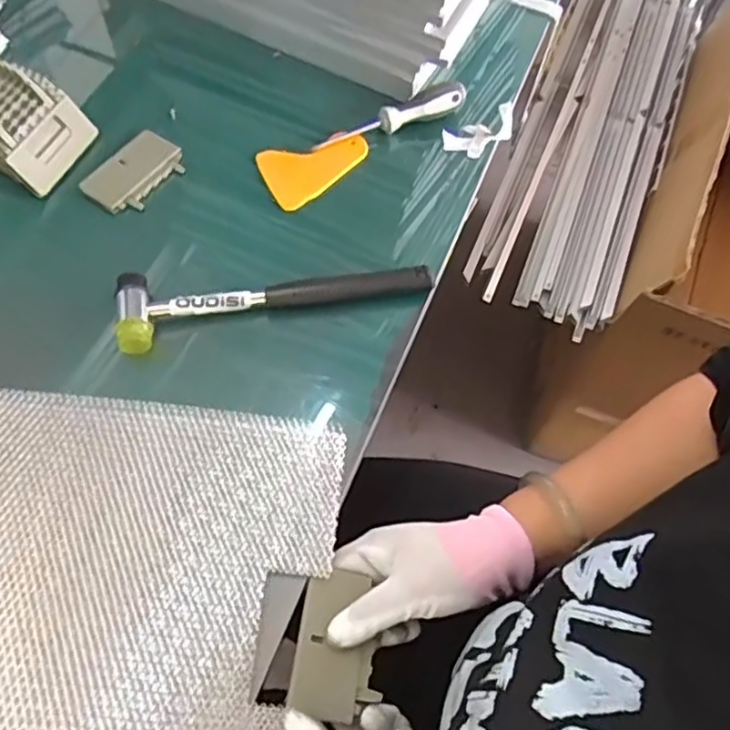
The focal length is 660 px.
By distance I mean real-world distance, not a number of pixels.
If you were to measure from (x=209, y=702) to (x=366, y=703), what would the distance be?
95mm

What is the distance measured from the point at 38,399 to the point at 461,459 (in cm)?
95.2

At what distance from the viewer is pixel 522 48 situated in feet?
2.934

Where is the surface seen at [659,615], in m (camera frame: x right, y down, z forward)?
(0.118, 0.101, 0.266)

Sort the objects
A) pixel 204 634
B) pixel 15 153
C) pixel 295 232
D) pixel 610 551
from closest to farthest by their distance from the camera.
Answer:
pixel 610 551 < pixel 204 634 < pixel 15 153 < pixel 295 232

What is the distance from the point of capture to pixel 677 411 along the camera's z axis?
0.442 metres

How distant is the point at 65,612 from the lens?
1.308 ft

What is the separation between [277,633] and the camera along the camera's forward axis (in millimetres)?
408

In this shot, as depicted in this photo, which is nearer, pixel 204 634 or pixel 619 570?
pixel 619 570

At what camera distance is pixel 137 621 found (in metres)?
0.402

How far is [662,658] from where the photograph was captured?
260 mm

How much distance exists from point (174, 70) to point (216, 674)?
63.8 cm

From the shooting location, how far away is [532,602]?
1.052 feet

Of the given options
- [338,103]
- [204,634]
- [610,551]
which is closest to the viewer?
[610,551]

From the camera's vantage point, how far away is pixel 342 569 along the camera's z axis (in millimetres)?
436

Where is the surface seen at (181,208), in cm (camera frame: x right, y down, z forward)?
(-25.3, -21.5, 91.4)

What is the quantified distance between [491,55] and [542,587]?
658mm

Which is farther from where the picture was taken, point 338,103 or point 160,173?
point 338,103

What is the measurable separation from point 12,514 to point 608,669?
357 mm

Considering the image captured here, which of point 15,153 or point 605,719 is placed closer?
point 605,719

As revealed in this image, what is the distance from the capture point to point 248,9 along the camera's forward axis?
0.648 metres

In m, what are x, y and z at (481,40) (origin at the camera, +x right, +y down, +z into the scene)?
(0.132, -0.369, 0.755)

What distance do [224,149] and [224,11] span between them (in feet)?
0.569
